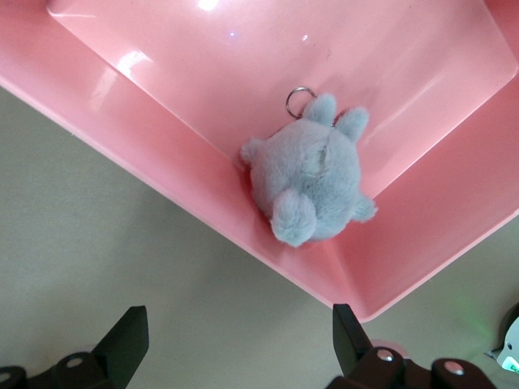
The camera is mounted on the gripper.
(1) Estimate the gripper-frame move that brings the fingertips to the pink bin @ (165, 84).
a: right by 62 millimeters; down by 135 millimeters; forward by 92 millimeters b: left by 62 millimeters; up by 135 millimeters; forward by 92 millimeters c: left by 62 millimeters; down by 135 millimeters; forward by 92 millimeters d: right by 62 millimeters; up by 135 millimeters; forward by 92 millimeters
Solution: b
(2) Estimate the gripper-frame move that brings the fingertips to the plush toy.
a: left by 41 millimeters; down by 72 millimeters; forward by 55 millimeters b: right by 41 millimeters; up by 72 millimeters; forward by 55 millimeters c: left by 41 millimeters; up by 72 millimeters; forward by 55 millimeters d: right by 41 millimeters; down by 72 millimeters; forward by 55 millimeters
Solution: b
